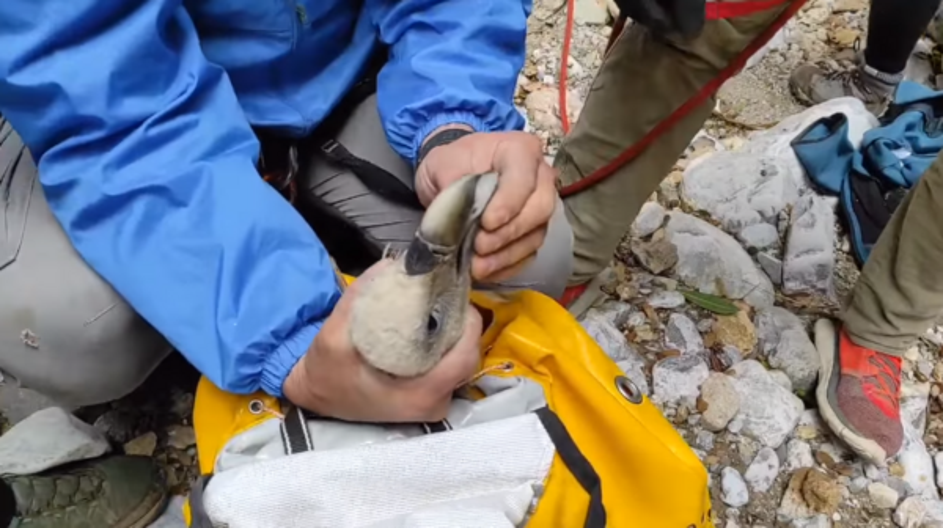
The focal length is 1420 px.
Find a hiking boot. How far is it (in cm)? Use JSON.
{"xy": [858, 395], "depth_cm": 206.5}
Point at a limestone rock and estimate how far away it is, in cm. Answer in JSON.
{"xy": [715, 261], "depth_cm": 223.4}
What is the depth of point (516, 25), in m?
1.726
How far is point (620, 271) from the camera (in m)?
2.243
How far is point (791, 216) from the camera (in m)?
2.345
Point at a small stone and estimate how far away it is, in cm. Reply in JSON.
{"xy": [719, 403], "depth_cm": 205.8}
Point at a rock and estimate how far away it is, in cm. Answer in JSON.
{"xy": [741, 187], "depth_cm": 235.9}
